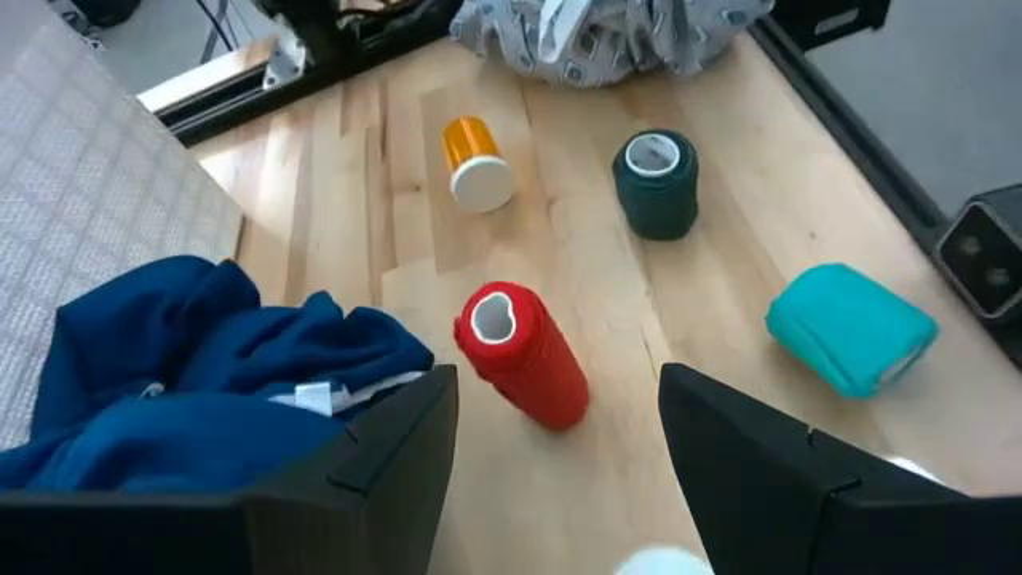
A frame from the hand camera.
The blue garment @ <171, 328> is the destination. Which way should the red roll @ <508, 337> be pushed: left or right?
=> Left.
in the photo, does the red roll @ <508, 337> have to go down or up to get to the teal tape roll @ <655, 168>?
=> Up.
In this image, would the blue garment @ <171, 328> be right or left of the teal tape roll @ <655, 168>?
=> Left.
Is the width of the teal tape roll @ <655, 168> smaller than 10 cm? Return a boolean.
=> True
